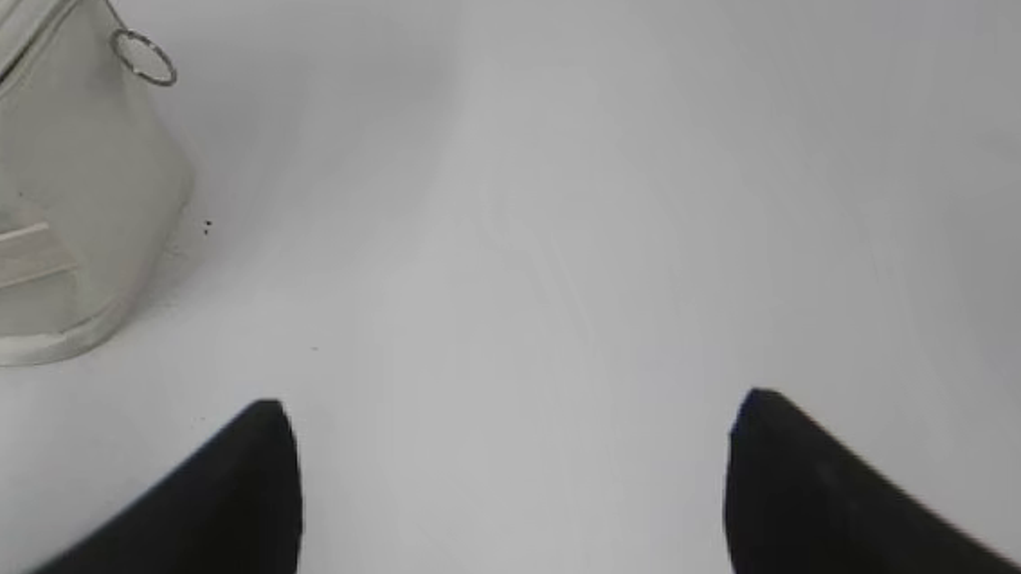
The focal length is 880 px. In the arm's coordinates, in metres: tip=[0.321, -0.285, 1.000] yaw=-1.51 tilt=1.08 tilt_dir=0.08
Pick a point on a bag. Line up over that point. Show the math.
Bag: at (45, 191)
Spot straight below the gripper: below the image
Offset right in the image ≈ -0.178 m
Offset up in the image ≈ 0.181 m
Image right, in the arm's axes = (cos(yaw), sin(yaw)) = (cos(-1.51), sin(-1.51)) = (0.061, -0.998)
Image up, in the arm's axes = (-sin(yaw), cos(yaw)) = (0.998, 0.061)
Move = offset right · image right + offset up · image up = -0.178 · (0.061, -0.998) + 0.181 · (0.998, 0.061) = (0.170, 0.189) m
Goal = tip + move = (0.321, -0.285) + (0.170, 0.189) = (0.491, -0.096) m
Length of the move = √(0.170² + 0.189²) = 0.254 m
Lined up before moving (within 0.02 m)? 0.254 ≥ 0.02, so no
